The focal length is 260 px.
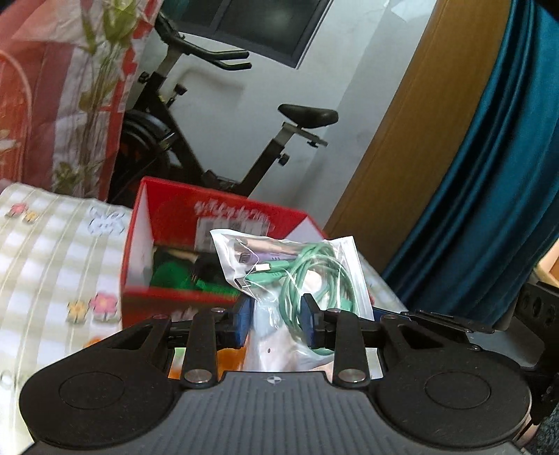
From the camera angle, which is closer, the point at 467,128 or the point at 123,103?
the point at 467,128

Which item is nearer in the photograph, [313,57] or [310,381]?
[310,381]

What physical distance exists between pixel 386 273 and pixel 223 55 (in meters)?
0.977

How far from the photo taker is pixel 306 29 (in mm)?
1071

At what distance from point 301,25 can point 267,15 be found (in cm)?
19.4

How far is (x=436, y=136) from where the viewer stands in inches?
27.99

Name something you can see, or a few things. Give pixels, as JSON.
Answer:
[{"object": "cable bag", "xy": [297, 273]}]

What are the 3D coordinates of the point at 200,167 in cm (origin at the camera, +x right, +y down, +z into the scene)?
(-32.2, -30.1, 106.2)

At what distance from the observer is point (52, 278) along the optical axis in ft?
0.880

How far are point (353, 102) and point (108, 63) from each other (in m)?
1.022

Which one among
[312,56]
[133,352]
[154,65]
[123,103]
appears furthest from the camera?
[312,56]

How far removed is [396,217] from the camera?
86.7 cm

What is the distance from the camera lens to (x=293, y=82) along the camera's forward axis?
114.8 cm

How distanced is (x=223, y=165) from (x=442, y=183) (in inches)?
41.14

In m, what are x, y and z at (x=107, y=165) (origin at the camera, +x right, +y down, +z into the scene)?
(-0.647, -0.274, 0.825)

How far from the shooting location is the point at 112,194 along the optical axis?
1.040 metres

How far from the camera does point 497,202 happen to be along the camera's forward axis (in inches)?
22.99

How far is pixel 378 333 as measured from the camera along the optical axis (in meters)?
0.092
